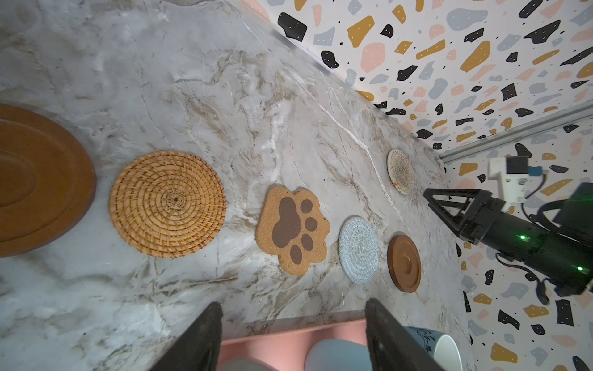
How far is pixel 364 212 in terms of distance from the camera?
0.41m

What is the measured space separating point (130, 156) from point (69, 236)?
0.08 meters

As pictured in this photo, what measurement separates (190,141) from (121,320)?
0.18 m

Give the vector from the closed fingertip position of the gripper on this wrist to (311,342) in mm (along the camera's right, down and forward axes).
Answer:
(26, 133, 185)

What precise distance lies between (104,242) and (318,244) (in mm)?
248

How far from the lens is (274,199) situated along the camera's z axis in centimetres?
28.8

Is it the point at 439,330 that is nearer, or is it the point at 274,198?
the point at 274,198

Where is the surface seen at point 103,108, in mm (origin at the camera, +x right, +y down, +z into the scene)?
(-187, -80, 206)

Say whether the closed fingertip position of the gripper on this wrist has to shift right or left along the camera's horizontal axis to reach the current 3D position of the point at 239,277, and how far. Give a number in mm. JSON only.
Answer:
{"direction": "left", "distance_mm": 62}

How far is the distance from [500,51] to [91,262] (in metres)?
0.70

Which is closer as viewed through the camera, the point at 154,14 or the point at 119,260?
the point at 119,260

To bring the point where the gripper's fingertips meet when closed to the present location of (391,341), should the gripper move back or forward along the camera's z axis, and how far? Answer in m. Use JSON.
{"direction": "back", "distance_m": 0.025}

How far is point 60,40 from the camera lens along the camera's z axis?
0.20 metres

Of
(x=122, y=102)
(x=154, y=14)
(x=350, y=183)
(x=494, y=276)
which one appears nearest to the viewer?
(x=122, y=102)

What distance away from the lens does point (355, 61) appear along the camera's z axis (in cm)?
45.0

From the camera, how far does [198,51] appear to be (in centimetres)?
27.6

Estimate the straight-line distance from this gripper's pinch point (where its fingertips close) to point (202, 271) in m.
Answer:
0.17

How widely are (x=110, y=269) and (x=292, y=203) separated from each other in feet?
0.68

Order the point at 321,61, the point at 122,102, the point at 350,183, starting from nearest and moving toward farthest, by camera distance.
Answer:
the point at 122,102 < the point at 350,183 < the point at 321,61

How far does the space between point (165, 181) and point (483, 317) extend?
33.08 inches

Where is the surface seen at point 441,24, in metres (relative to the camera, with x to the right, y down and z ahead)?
(0.268, -0.288, 0.377)

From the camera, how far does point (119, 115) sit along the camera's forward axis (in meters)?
0.21

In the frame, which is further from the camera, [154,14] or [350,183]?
[350,183]

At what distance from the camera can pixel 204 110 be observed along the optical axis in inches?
10.41

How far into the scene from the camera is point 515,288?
555mm

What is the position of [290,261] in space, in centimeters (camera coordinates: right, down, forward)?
(-0.3, 8.4, 28.3)

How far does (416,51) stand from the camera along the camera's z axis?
0.42m
